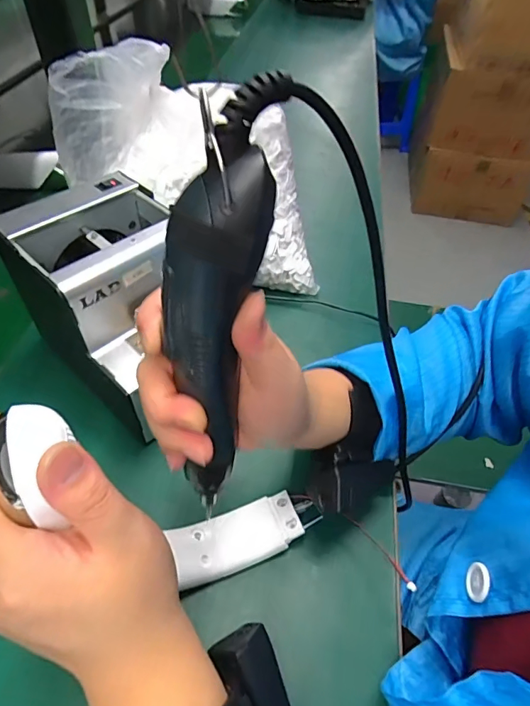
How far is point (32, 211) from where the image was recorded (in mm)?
361

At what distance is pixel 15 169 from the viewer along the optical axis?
65.7cm

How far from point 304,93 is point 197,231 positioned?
2.62 inches

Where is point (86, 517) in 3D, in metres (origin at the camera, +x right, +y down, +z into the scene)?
(-0.070, 0.064, 0.171)

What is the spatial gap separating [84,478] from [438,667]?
25.7 centimetres

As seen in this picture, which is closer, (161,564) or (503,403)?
(161,564)

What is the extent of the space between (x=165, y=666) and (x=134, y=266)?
25.7 cm

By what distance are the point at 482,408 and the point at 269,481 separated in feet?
0.590

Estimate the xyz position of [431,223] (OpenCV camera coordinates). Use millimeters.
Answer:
(933, -727, 2434)

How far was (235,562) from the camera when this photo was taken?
1.028 ft

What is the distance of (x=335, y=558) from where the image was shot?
0.338m

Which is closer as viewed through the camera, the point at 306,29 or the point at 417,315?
the point at 417,315

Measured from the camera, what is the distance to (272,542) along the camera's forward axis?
0.322 metres

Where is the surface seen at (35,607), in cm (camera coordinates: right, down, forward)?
(-8.8, 9.8, 16.9)

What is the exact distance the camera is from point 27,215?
358 millimetres

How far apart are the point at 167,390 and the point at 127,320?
16.6 cm

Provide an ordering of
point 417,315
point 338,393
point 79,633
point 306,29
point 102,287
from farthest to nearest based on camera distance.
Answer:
point 306,29 → point 417,315 → point 102,287 → point 338,393 → point 79,633

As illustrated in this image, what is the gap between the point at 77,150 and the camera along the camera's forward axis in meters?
0.471

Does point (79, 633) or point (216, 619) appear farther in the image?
point (216, 619)

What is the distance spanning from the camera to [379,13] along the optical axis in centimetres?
202.4

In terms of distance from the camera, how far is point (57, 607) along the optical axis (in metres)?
0.173

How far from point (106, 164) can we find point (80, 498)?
41.6cm

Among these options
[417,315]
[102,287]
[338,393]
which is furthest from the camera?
[417,315]
